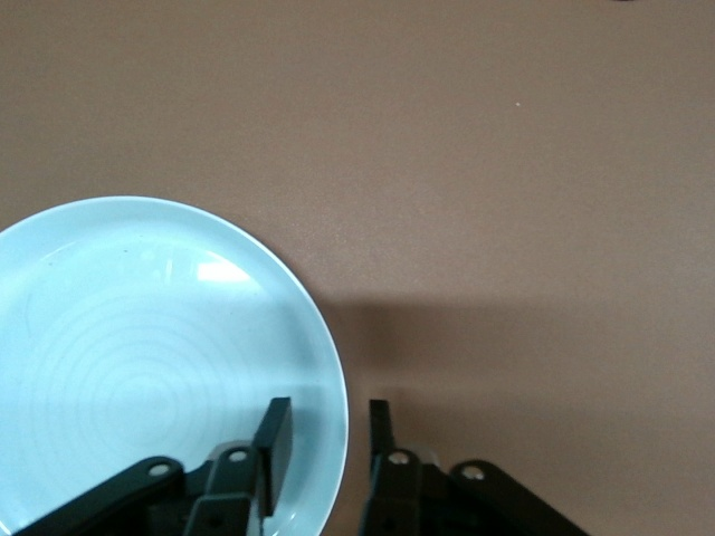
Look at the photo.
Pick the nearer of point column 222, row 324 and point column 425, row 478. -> point column 425, row 478
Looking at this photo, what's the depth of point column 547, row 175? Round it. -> 8 inches
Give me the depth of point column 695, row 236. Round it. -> 8 inches
